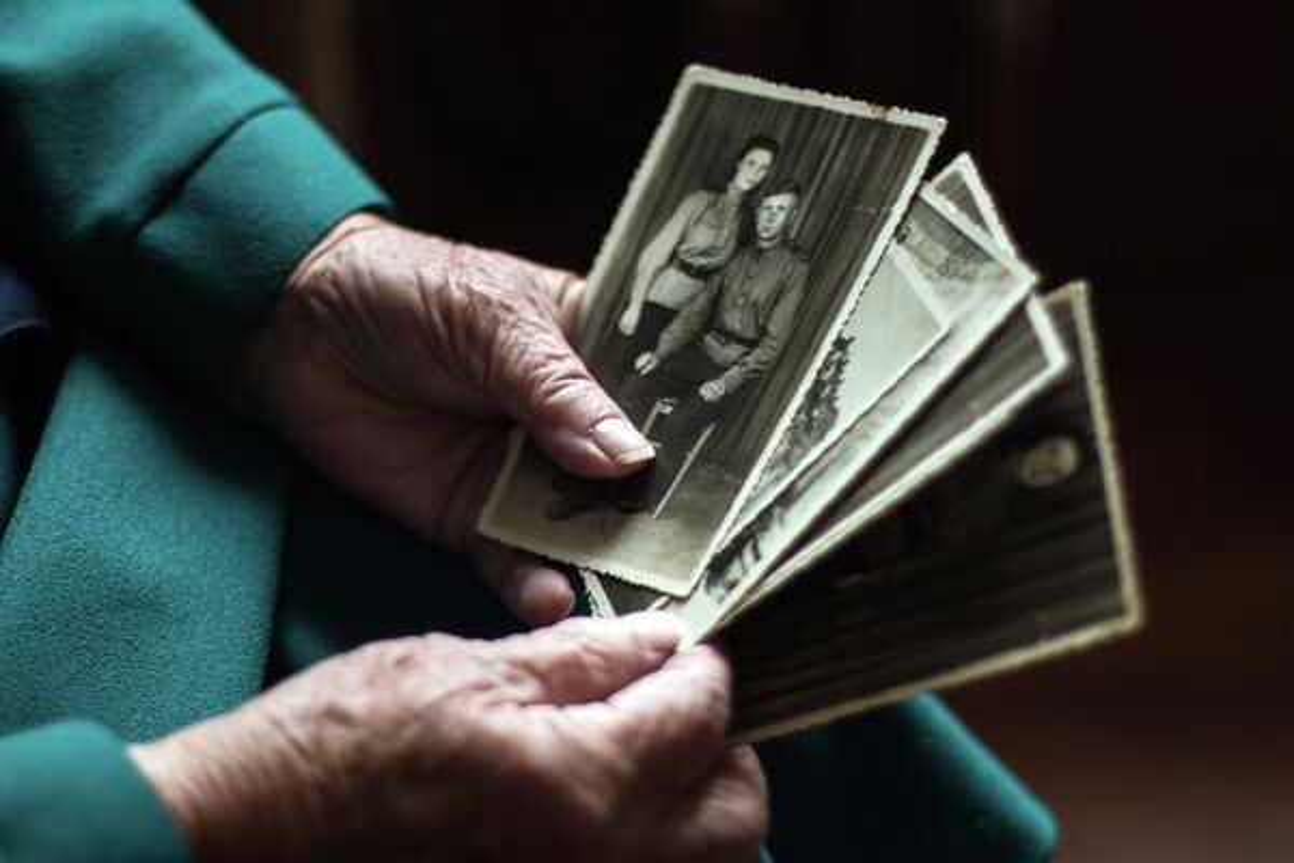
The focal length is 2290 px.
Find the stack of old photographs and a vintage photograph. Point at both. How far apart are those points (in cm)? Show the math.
Stack of old photographs: at (837, 417), depth: about 54.3 cm
Vintage photograph: at (719, 311), depth: about 58.4 cm
Gap in the image plane: about 3.8 cm
Depth gap = 58.4 - 54.3 = 4.1 cm
Total distance = sqrt(gap in the image plane^2 + depth gap^2) = sqrt(3.8^2 + 4.1^2) = 5.6 cm
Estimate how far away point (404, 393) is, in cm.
61.7
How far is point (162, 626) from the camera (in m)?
0.547
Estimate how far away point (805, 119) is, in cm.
58.9
